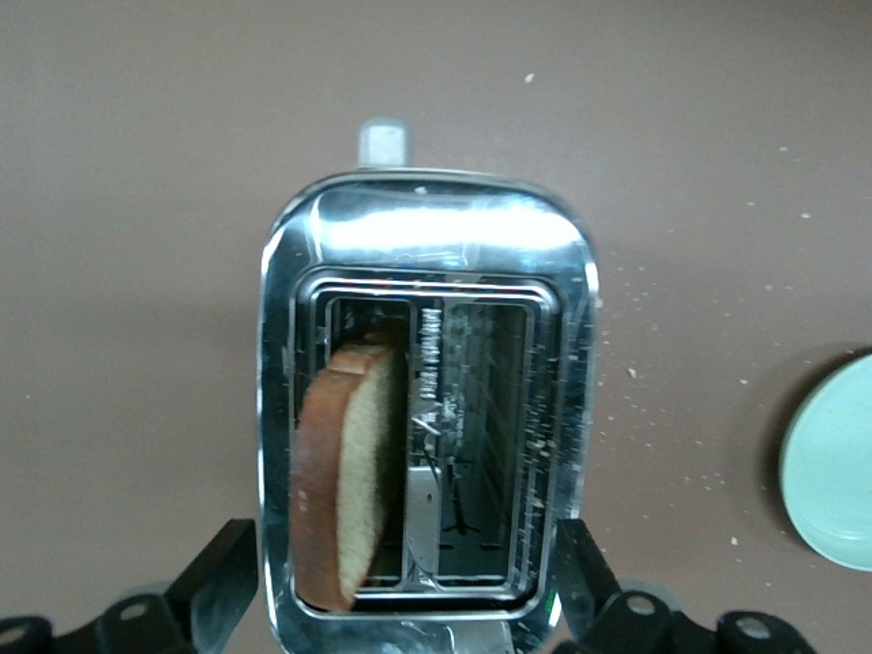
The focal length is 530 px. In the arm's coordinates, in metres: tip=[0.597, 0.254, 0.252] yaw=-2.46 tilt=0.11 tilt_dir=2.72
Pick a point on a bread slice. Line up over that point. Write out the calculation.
Bread slice: at (349, 478)
Going straight down, the gripper lands at: (409, 438)
Offset right in the image ≈ -0.023 m
Offset up in the image ≈ -0.002 m
Image right, in the arm's axes = (cos(yaw), sin(yaw)) = (cos(-2.46), sin(-2.46)) = (-0.777, -0.630)
Image up, in the arm's axes = (-sin(yaw), cos(yaw)) = (0.630, -0.777)
Move = offset right × image right + offset up × image up = -0.023 × (-0.777, -0.630) + (-0.002) × (0.630, -0.777) = (0.017, 0.016) m
Target = tip + move = (0.597, 0.254) + (0.017, 0.016) = (0.614, 0.270) m
Distance to move = √(0.017² + 0.016²) = 0.023 m
Lined up before moving (within 0.02 m)? 0.023 ≥ 0.02, so no
